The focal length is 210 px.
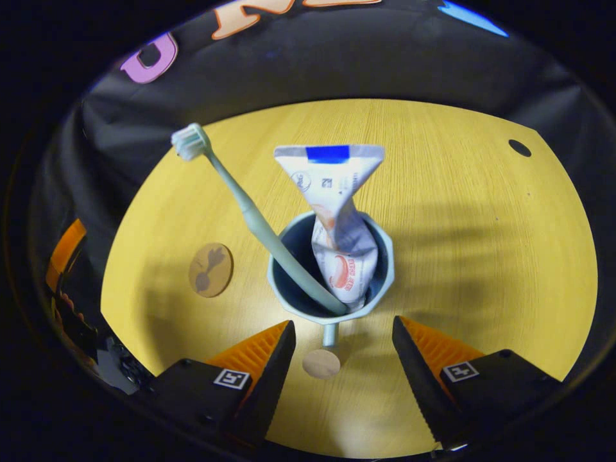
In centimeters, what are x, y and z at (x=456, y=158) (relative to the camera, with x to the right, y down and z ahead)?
(22.6, -13.4, 24.0)

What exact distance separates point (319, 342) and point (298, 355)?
3.4 centimetres

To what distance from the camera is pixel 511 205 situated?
0.604ft

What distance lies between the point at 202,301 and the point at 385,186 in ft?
1.047

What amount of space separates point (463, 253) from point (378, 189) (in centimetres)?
14.4

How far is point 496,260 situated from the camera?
0.557 ft

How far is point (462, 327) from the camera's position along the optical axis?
0.494 feet

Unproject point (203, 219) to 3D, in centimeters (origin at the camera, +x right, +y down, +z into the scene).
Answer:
(-18.5, -2.4, 32.6)

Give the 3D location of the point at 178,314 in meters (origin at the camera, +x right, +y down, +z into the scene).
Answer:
(-0.222, 0.150, 0.262)

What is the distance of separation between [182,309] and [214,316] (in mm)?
76

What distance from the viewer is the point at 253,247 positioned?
0.269 metres

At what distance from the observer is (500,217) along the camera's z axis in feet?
0.610

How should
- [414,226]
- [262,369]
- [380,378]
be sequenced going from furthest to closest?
1. [414,226]
2. [380,378]
3. [262,369]

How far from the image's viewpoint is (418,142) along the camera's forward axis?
0.272 meters

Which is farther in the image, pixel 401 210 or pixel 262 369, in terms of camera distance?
pixel 401 210

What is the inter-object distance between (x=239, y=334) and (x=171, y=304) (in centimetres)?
15.6

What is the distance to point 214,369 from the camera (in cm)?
6.9

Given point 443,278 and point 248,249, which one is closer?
point 443,278

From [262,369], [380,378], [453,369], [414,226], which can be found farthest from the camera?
[414,226]

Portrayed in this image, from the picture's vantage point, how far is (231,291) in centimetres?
25.0

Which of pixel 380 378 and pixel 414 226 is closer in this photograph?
pixel 380 378

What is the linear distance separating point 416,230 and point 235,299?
0.817 feet

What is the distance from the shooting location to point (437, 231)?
0.211 meters
